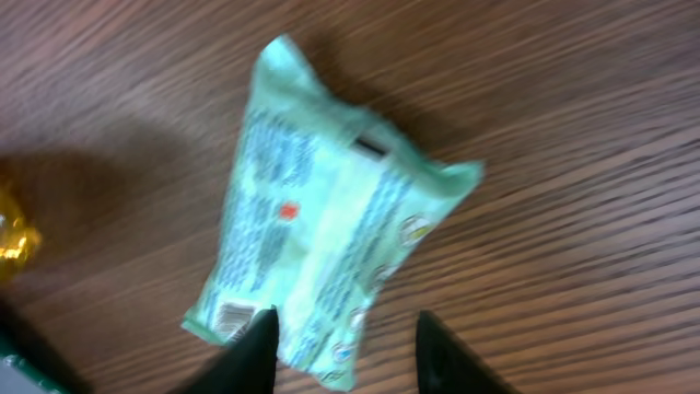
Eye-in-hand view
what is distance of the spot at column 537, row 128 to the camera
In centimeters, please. 12.3 cm
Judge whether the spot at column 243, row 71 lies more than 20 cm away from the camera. No
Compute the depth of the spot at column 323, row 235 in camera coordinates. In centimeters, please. 12.3 cm
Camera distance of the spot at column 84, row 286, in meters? 0.180 m
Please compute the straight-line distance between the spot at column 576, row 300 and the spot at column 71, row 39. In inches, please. 8.9 in
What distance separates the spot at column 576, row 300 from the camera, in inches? 5.7 in
